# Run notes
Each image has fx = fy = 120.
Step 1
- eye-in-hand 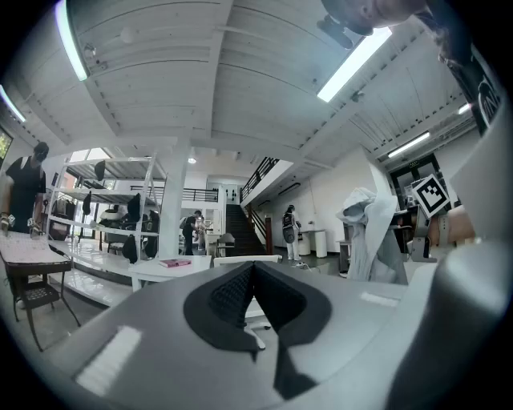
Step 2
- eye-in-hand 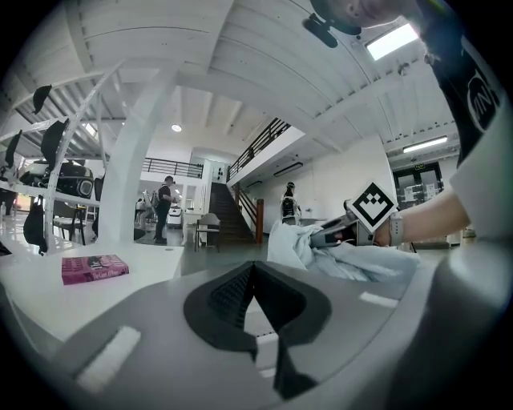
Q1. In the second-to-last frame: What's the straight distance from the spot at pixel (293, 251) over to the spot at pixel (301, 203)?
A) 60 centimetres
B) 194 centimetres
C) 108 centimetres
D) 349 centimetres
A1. B

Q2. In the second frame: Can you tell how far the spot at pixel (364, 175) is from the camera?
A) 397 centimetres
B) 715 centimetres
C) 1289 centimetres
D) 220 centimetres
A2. D

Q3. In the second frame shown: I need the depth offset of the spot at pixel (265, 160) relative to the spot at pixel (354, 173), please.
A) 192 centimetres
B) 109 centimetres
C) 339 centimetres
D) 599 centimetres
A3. B

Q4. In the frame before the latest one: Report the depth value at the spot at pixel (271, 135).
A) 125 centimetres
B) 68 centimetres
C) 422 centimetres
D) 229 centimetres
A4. D

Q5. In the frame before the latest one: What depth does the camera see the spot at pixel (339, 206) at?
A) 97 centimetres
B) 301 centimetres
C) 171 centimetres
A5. B

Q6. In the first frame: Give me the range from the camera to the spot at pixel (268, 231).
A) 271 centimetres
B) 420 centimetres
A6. B

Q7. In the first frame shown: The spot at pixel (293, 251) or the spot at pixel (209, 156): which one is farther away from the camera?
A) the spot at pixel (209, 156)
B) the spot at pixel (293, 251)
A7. A

